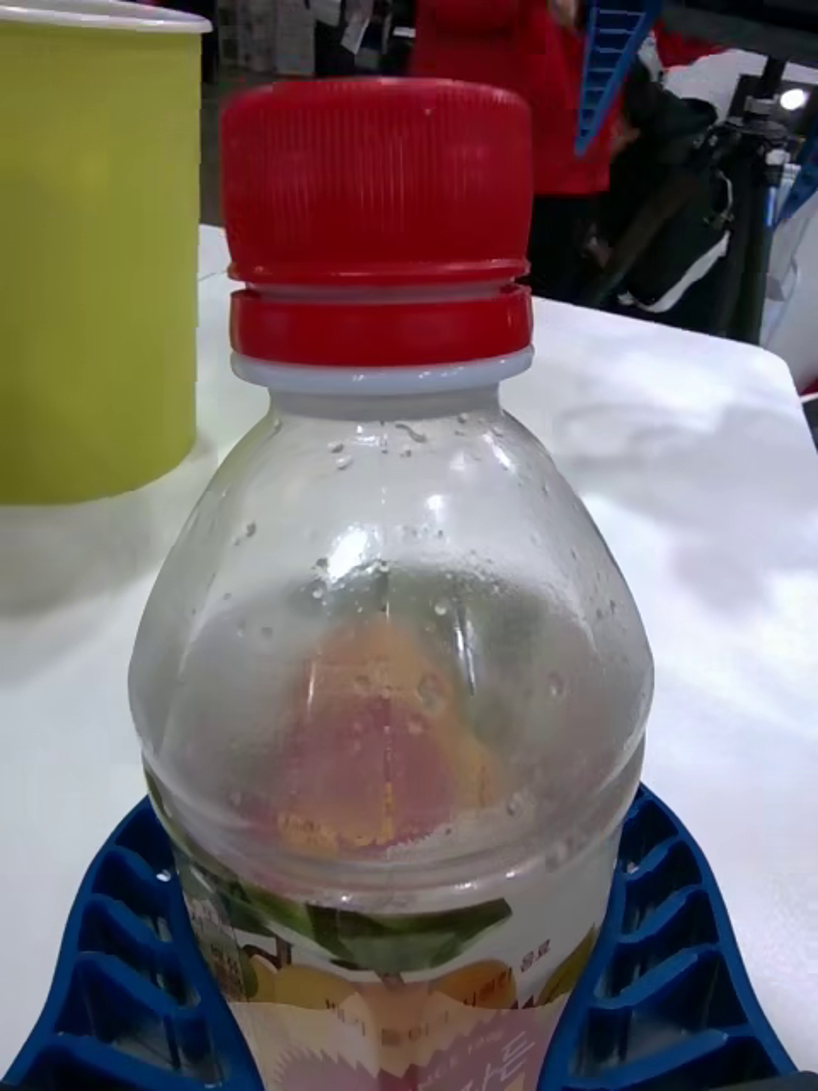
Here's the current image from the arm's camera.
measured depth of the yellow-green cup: 27 centimetres.
